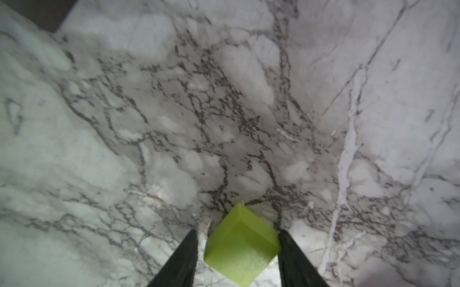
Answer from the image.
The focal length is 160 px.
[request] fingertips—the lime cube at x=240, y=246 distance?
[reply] 0.012 m
